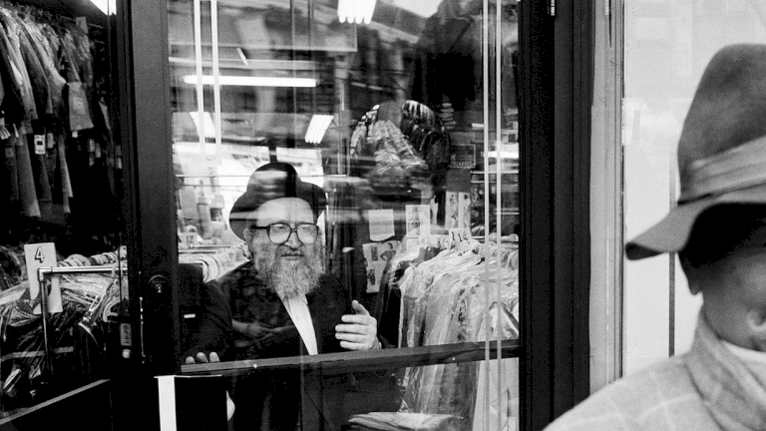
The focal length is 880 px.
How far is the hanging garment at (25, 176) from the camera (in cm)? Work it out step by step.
Opposite edges: (17, 135), (32, 217)
Actual size ≈ 33.2 cm
Apparent size = √((32 - 17)² + (217 - 135)²) = 83 px
Depth = focal length · actual size / apparent size = 880 · 33.2 / 83 = 352.0 cm
